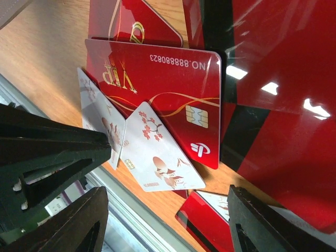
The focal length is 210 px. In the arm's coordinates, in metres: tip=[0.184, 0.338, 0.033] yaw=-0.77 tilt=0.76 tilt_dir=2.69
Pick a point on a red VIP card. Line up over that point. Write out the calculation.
Red VIP card: at (157, 89)
Spot straight below the gripper: (195, 170)
Offset right in the picture ≈ -0.025 m
Offset up in the picture ≈ 0.040 m
Picture right, in the arm's axes = (cos(yaw), sin(yaw)) = (cos(-0.77), sin(-0.77)) = (0.718, -0.696)
Picture up, in the arm's axes = (-sin(yaw), cos(yaw)) = (0.696, 0.718)
Move = offset right × picture right + offset up × picture up = -0.025 × (0.718, -0.696) + 0.040 × (0.696, 0.718) = (0.010, 0.046) m
New position = tip + move = (0.184, 0.338) + (0.010, 0.046) = (0.194, 0.384) m
Length of the move = √(0.010² + 0.046²) = 0.047 m
Lined up already (within 0.02 m)? 0.047 ≥ 0.02, so no
